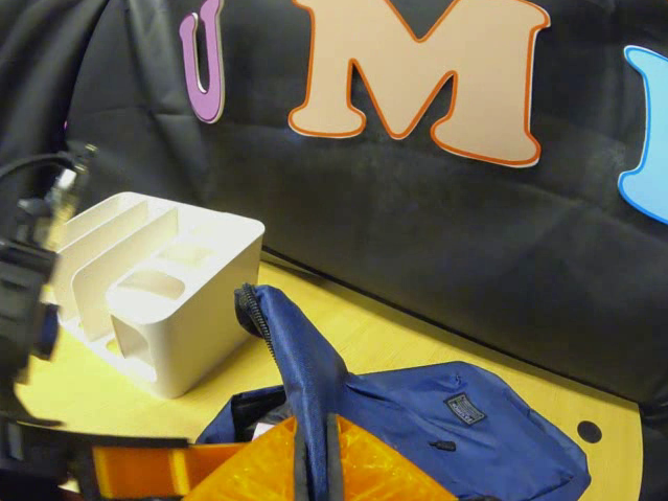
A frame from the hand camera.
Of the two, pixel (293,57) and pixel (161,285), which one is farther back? pixel (293,57)
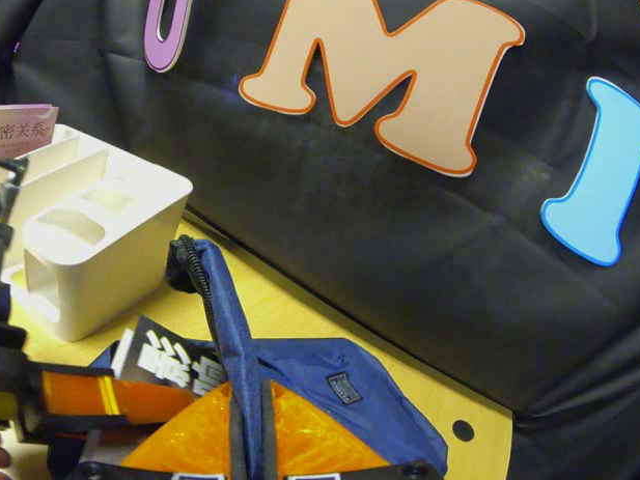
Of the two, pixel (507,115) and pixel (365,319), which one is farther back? pixel (365,319)
